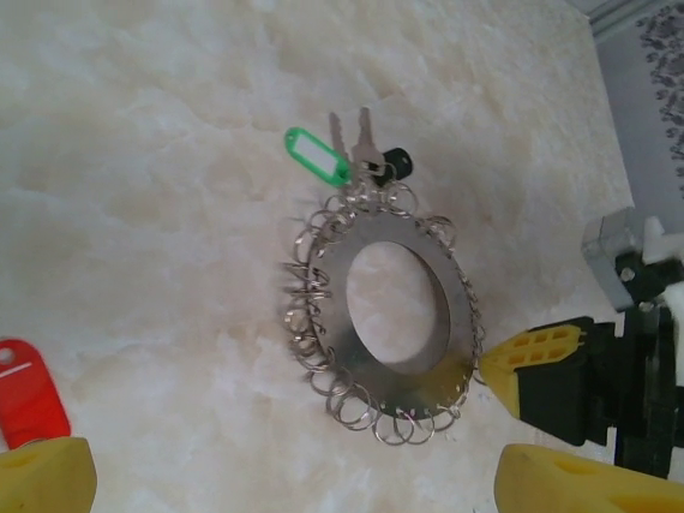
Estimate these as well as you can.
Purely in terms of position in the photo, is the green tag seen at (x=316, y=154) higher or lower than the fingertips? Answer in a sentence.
In the photo, the green tag seen at (x=316, y=154) appears higher than the fingertips.
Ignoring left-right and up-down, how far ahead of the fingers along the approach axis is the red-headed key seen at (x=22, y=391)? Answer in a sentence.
I'd say 69 mm.
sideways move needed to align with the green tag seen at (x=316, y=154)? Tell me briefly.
Close to 12 mm right.
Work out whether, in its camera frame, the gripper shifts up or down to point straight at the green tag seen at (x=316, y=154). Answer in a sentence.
Shift up.
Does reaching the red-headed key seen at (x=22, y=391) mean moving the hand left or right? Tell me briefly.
Confirmed: left.
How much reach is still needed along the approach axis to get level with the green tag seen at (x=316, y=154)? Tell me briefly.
232 mm.
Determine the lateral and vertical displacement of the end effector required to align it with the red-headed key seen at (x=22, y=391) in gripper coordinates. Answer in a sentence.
You'd move 101 mm left and 37 mm down.
